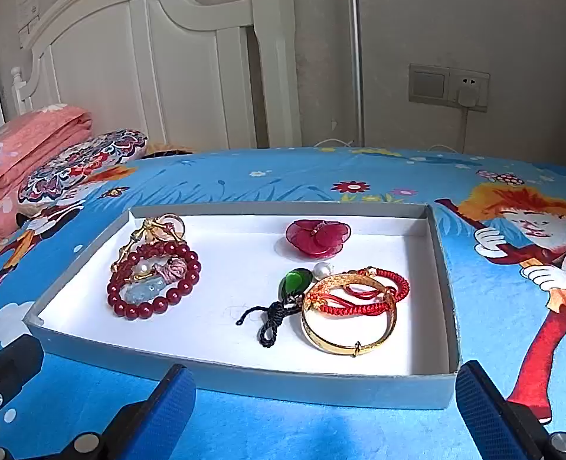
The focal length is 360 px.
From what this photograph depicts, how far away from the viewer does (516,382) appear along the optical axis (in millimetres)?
159

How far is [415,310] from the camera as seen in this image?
0.218m

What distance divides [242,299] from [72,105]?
1351 millimetres

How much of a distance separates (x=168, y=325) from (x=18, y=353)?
0.420 feet

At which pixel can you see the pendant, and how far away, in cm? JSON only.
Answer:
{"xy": [288, 296], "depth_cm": 23.9}

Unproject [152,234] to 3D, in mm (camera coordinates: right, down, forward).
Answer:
(-115, 2, 306)

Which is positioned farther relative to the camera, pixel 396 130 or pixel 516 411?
pixel 396 130

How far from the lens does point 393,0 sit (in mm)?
635

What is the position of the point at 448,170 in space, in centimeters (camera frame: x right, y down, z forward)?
(20.2, -7.7, 41.4)

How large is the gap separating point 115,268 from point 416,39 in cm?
70.2

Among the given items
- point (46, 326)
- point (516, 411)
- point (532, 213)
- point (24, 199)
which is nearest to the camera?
point (516, 411)

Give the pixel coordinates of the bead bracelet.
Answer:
[152, 277]

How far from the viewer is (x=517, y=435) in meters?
0.060

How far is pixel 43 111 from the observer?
101.4 cm

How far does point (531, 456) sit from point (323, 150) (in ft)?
1.563

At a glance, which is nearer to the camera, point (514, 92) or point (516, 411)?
point (516, 411)

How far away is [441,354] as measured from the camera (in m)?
0.177

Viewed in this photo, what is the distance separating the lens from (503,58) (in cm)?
58.4

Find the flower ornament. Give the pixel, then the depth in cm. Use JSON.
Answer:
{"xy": [317, 235], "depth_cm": 27.1}

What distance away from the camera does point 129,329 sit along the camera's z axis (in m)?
0.240
